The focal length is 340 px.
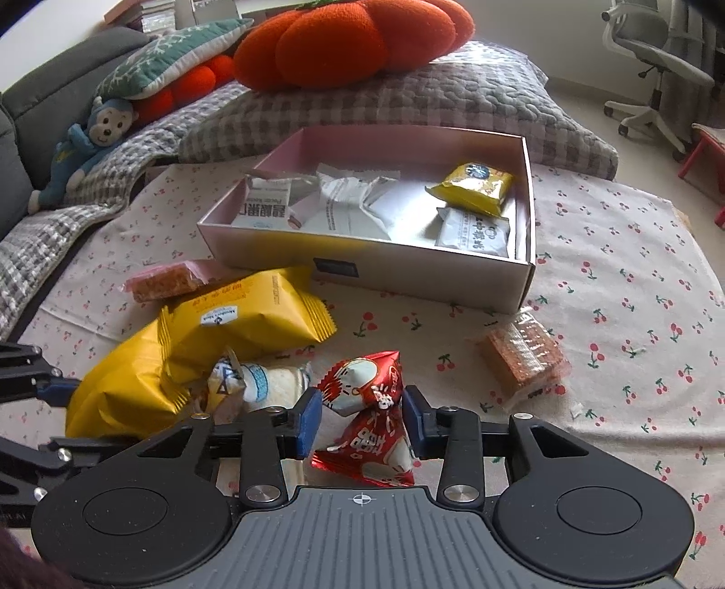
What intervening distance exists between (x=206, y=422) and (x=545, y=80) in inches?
35.59

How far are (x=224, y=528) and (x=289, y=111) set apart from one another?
1.539ft

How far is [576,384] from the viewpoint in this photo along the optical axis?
0.168 m

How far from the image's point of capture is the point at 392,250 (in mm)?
200

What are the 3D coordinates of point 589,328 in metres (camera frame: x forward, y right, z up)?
(0.189, 0.151, -0.010)

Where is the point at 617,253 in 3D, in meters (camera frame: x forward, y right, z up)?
(0.226, 0.218, 0.051)

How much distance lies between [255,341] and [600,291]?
0.240m

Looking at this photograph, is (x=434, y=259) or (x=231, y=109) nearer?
(x=434, y=259)

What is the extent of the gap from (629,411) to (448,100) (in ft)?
1.193

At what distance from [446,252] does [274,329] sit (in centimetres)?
10.6

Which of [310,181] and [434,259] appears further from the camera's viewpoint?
[310,181]

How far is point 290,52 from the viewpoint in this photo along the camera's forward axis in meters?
0.318

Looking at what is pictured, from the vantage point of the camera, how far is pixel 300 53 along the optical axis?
316mm

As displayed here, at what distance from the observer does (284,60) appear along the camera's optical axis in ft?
1.071

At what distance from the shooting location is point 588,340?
0.185m

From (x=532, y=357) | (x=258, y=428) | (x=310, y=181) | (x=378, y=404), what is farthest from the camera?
(x=310, y=181)

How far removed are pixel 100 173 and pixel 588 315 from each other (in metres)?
0.730

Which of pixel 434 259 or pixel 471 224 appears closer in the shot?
pixel 434 259

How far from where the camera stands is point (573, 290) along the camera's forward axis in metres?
0.210

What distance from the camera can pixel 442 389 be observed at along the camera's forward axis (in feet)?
0.600

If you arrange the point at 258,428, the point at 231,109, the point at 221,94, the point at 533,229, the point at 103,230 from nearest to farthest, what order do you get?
the point at 258,428
the point at 533,229
the point at 103,230
the point at 231,109
the point at 221,94

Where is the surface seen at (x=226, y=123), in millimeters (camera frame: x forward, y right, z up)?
(412, -202, 280)

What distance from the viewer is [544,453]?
72 mm
